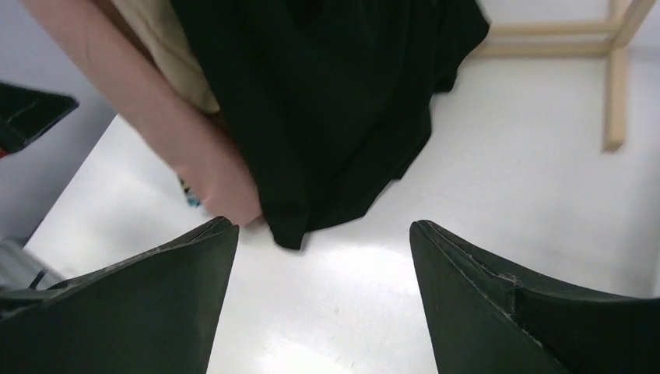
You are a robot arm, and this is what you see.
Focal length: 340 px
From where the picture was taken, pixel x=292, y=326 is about 39.4 centimetres away.
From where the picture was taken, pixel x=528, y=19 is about 46.4 centimetres away.
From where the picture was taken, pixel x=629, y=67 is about 39.0 centimetres away.
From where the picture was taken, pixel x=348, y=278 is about 39.6 centimetres away.
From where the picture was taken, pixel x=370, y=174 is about 41.5 centimetres away.
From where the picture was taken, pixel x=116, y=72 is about 25.6 centimetres away.
